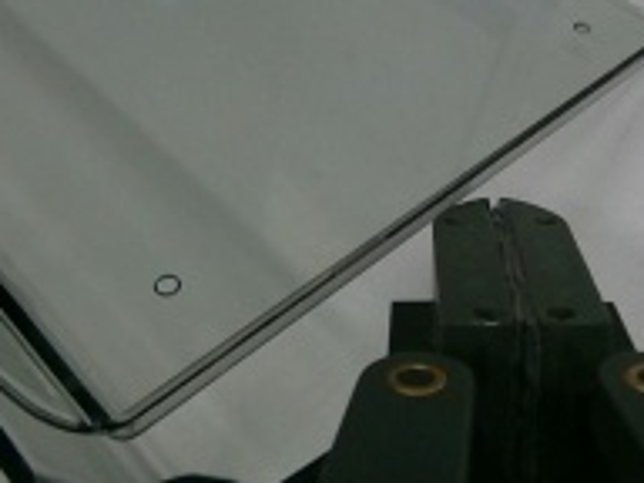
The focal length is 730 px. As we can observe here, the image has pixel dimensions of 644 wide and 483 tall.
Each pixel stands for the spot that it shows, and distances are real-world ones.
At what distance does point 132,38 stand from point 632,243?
0.369 ft

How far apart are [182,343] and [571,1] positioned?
0.101m

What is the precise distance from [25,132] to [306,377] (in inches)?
3.19

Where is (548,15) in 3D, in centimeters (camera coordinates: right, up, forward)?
(4.6, 4.6, 14.3)

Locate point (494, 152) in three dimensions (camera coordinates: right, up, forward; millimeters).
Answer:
(32, 16, 131)

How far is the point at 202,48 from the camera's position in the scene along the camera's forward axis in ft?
0.518

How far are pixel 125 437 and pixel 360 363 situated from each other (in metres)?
0.036

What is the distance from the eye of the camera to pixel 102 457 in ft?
0.342

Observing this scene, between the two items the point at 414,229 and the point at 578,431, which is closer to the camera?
the point at 578,431

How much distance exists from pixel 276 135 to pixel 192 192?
0.019 meters

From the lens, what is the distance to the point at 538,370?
0.072m

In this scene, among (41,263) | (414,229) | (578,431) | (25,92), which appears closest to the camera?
(578,431)

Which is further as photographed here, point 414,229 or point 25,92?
point 25,92

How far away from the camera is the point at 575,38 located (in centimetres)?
13.8

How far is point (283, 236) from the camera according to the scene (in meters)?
0.133

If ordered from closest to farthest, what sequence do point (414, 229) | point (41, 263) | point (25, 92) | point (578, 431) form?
point (578, 431)
point (414, 229)
point (41, 263)
point (25, 92)

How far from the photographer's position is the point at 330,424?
11.4 cm

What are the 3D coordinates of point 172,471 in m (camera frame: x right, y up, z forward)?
(-0.020, -0.032, 0.107)

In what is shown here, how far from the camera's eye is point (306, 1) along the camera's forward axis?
15.8 cm

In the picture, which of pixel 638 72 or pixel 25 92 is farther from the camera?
pixel 25 92

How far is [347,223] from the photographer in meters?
0.131

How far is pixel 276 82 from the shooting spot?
14.9 cm

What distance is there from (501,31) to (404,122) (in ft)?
0.096
